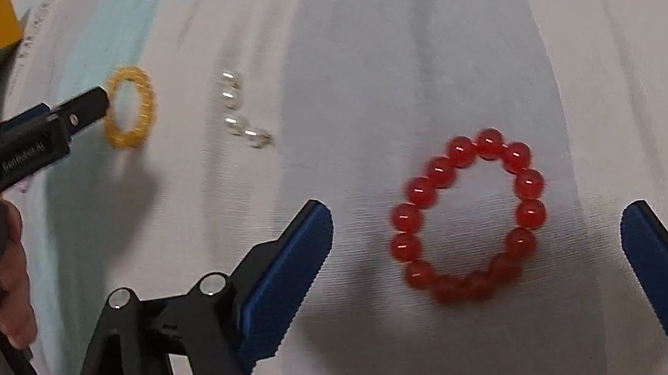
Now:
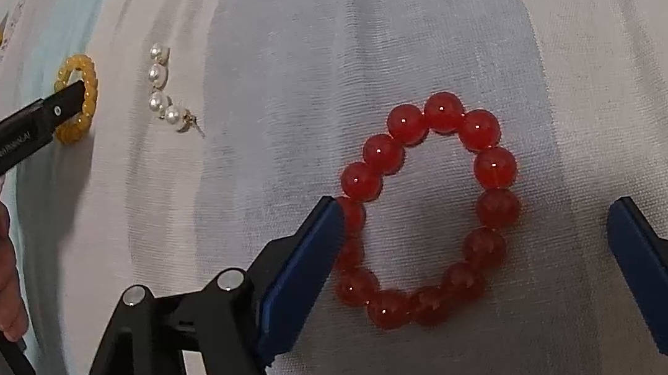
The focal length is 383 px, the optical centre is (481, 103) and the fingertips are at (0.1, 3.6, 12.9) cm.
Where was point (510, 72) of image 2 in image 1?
[539, 113]
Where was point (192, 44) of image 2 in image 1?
[264, 73]
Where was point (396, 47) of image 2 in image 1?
[450, 90]
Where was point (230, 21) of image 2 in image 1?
[300, 57]
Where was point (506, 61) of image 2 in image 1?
[536, 105]
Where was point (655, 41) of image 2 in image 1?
[649, 95]
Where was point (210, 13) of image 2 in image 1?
[280, 48]
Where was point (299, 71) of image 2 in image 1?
[367, 104]
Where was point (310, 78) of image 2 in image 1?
[377, 110]
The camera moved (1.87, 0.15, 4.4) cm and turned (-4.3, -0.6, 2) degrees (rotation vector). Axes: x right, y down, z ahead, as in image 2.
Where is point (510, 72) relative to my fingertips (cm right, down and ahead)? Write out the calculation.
Match in image 1: (539, 113)
Lens distortion: small
Without the rotation = (539, 113) rotated by (4.3, 0.6, -2) degrees = (543, 82)
Parallax in x = 543 - 510 = 33 px
Pixels from centre = 543 - 481 = 62 px
Depth = (focal length * move right - pixels from centre * move ahead) / parallax = (383 * 1.87 - 62 * 4.4) / 33 = (716.21 - 272.8) / 33 = 443.41 / 33 = 13.4 cm
Right of the camera = (x - centre x) * depth / focal length = (510 - 481) * 13.4 / 383 = 1.0 cm
Down from the camera = (y - centre y) * depth / focal length = (72 - 103) * 13.4 / 383 = -1.1 cm
Offset = (right, down, depth) - fingertips = (1.0, -1.1, 13.4) - (0.1, 3.6, 12.9) = (0.9, -4.7, 0.5) cm
Between the fingers? no
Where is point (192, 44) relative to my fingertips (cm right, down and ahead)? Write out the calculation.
Match in image 1: (264, 73)
Lens distortion: too large to triangulate
Depth: about 14.6 cm
Right of the camera: about -14.1 cm
Down from the camera: about -2.9 cm
Offset = (right, down, depth) - fingertips = (-14.1, -2.9, 14.6) - (0.1, 3.6, 12.9) = (-14.2, -6.5, 1.7) cm
Between the fingers? no
